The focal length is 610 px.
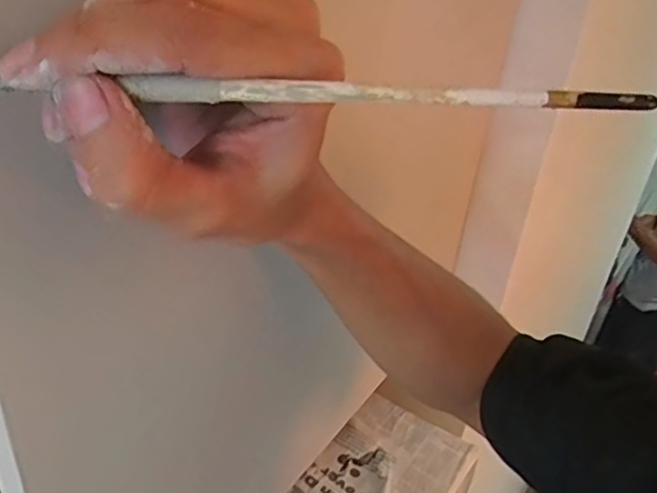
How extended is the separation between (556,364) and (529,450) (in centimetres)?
5.3

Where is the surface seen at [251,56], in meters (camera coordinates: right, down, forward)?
(-0.020, -0.049, 0.157)

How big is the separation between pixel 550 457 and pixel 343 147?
37.3 cm

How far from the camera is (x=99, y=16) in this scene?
142mm

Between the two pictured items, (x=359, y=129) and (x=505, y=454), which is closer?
(x=505, y=454)

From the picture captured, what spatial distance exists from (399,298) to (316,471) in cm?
38.3

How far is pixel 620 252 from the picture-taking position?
267.3 centimetres

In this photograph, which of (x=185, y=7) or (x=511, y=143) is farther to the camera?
(x=511, y=143)

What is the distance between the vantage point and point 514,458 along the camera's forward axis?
370 mm

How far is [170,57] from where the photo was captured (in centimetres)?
14.7

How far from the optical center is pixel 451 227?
0.66 meters

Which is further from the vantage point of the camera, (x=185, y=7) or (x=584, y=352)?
(x=584, y=352)

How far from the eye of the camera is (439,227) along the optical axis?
2.155ft

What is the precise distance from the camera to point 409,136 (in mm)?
606

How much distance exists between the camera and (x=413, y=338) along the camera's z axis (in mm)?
342

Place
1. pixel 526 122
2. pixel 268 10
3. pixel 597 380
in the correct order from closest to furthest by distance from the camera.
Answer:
pixel 268 10, pixel 597 380, pixel 526 122

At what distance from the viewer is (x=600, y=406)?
0.34m

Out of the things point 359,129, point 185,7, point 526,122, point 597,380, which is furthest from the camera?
point 359,129

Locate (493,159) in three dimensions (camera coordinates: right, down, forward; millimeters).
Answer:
(161, -85, 598)

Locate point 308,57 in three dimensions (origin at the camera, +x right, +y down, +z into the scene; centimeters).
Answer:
(-0.6, -5.2, 16.8)

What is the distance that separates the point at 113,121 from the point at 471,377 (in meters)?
0.28

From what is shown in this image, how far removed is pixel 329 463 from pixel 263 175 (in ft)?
1.70

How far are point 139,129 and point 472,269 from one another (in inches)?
22.08
